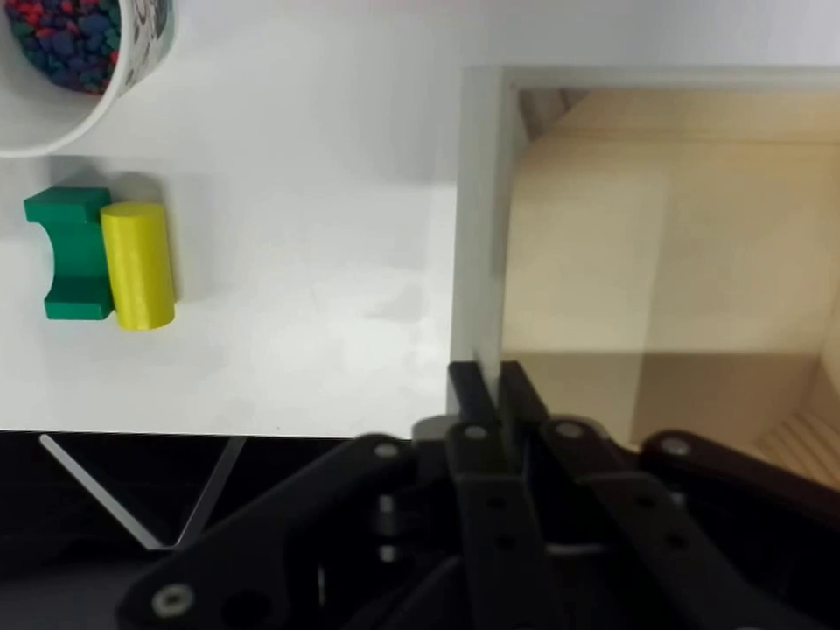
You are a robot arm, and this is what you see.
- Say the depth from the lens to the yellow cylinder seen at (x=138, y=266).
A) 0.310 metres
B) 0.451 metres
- A)
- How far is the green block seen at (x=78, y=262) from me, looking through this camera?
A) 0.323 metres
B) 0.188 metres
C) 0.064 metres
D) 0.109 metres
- A)
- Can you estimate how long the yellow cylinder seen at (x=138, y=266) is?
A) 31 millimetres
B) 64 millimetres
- B)
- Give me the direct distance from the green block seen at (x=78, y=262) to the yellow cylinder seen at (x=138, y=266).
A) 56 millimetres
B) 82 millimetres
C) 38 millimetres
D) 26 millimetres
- C)
